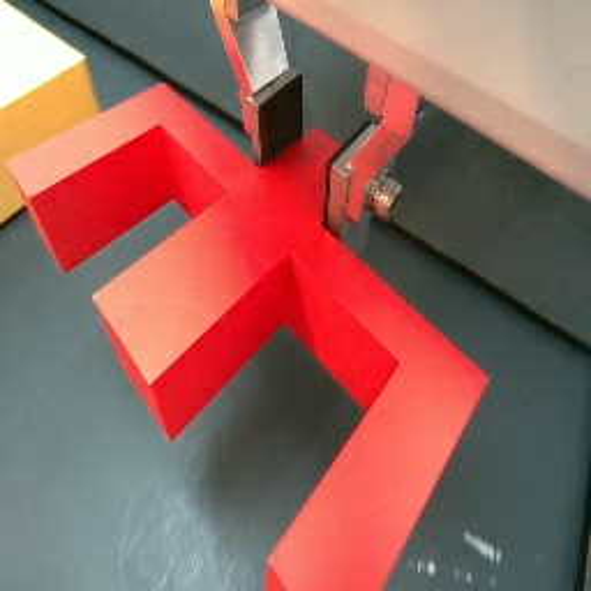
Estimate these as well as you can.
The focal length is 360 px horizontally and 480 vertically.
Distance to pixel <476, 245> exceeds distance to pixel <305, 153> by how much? 8.5 cm
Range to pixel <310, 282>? 12.3 cm
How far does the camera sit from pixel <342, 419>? 19.5 cm
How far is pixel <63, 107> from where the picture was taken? 24.3 cm
